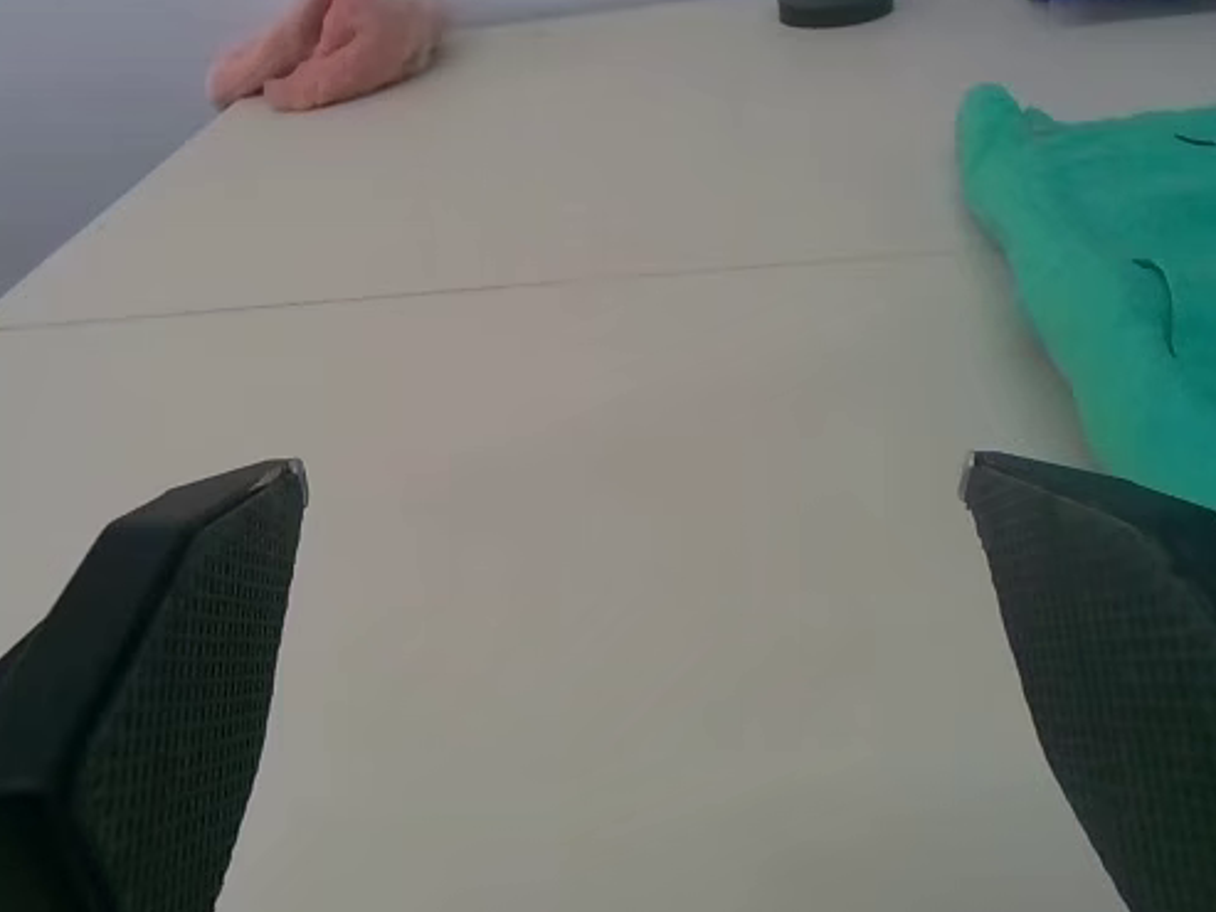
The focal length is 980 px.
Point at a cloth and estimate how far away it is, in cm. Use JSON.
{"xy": [358, 33], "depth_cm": 57.7}
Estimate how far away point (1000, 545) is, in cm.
9.6
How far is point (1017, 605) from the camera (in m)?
0.093
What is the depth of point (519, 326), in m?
0.317
